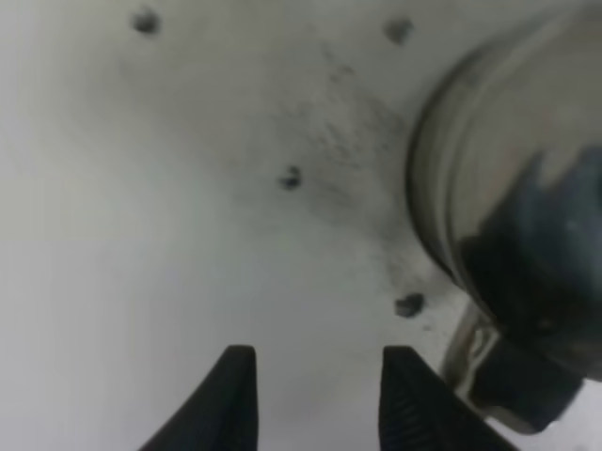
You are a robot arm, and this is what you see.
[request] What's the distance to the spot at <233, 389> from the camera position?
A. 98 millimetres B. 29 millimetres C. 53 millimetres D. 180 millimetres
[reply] A
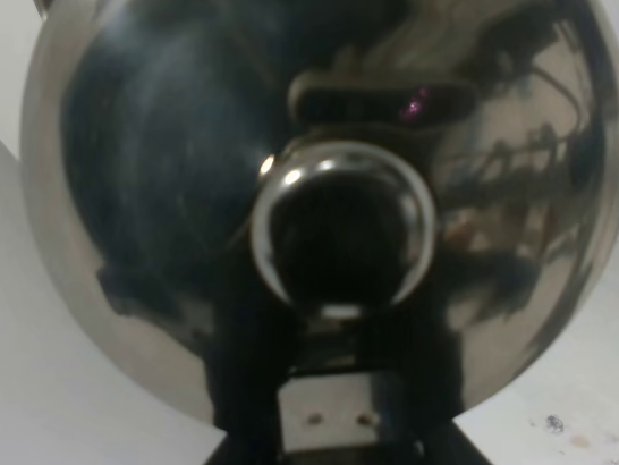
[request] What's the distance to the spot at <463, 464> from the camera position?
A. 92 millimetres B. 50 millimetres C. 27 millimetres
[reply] A
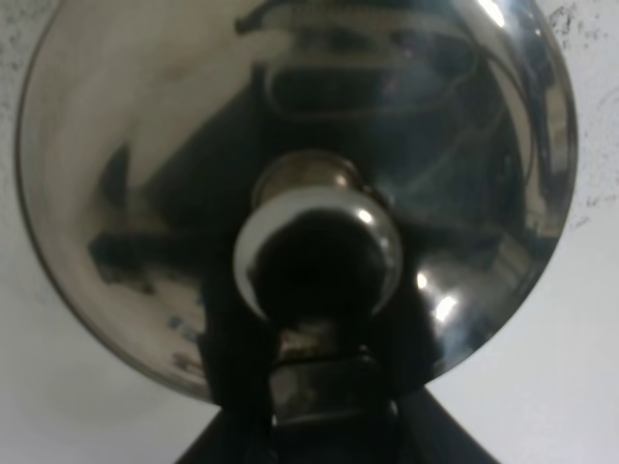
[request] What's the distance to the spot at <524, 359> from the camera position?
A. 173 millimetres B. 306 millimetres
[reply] A
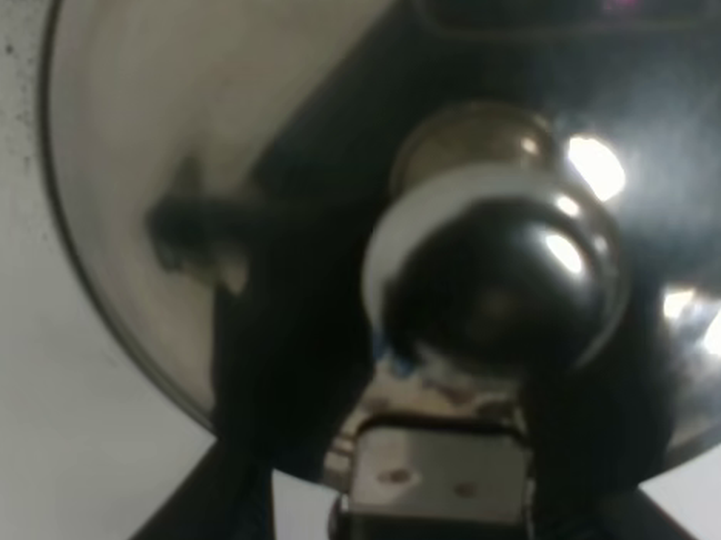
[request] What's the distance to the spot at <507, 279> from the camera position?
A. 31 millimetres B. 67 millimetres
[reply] B
